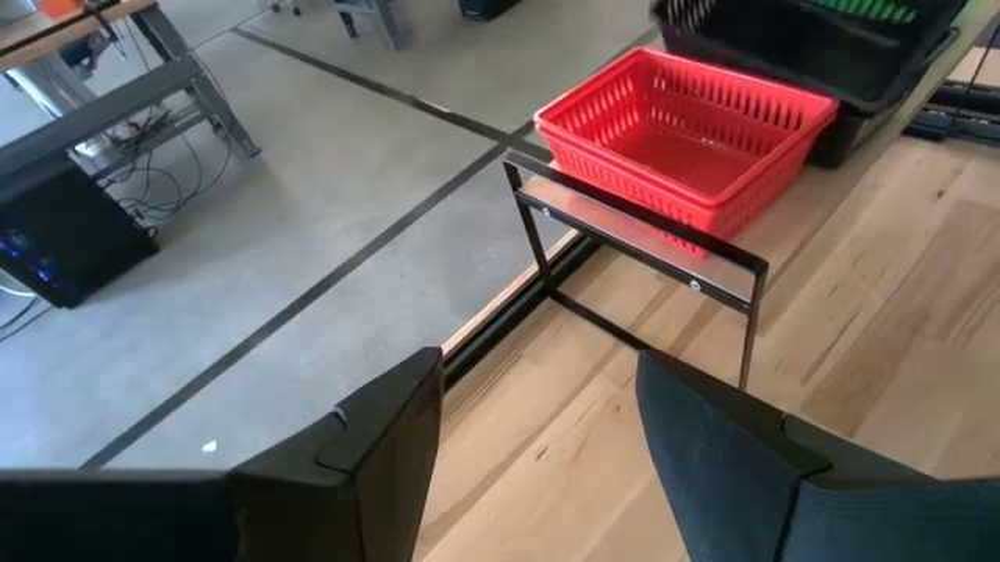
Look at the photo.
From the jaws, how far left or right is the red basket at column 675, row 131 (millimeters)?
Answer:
right 132 mm
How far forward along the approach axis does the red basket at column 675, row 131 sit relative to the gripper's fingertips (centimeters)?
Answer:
34.2 cm
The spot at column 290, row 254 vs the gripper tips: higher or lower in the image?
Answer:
higher
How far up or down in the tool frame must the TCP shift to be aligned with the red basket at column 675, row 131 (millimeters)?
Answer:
up 33 mm
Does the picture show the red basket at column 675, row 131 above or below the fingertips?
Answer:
above
